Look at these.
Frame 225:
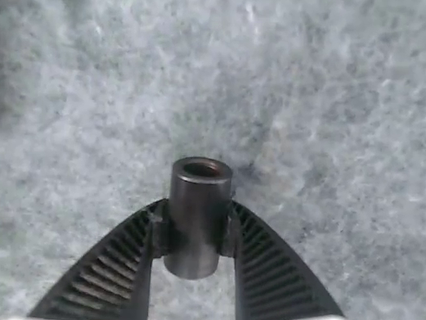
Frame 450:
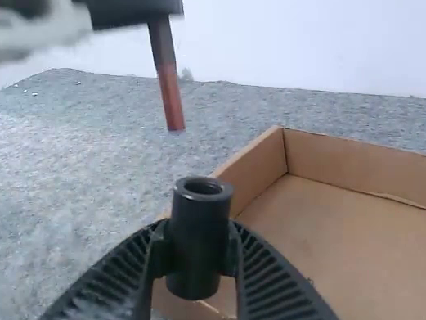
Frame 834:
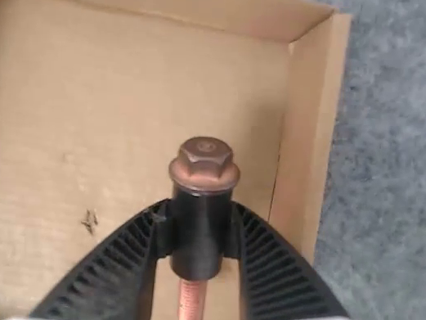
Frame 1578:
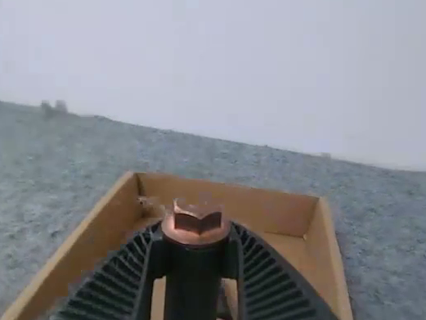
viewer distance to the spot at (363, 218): 307 mm
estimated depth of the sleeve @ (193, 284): 112 mm
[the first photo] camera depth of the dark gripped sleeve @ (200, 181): 108 mm
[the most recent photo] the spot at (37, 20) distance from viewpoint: 458 mm
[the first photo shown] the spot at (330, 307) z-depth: 83 mm
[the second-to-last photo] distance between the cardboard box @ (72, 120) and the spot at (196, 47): 65 mm
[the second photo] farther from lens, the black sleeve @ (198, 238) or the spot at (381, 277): the spot at (381, 277)
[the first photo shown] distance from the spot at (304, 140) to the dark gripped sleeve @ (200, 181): 41 mm
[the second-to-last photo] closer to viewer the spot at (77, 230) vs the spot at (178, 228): the spot at (178, 228)
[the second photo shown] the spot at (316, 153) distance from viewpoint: 260 mm
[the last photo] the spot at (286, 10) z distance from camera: 364 mm
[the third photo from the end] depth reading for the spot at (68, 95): 528 mm
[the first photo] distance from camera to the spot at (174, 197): 113 mm
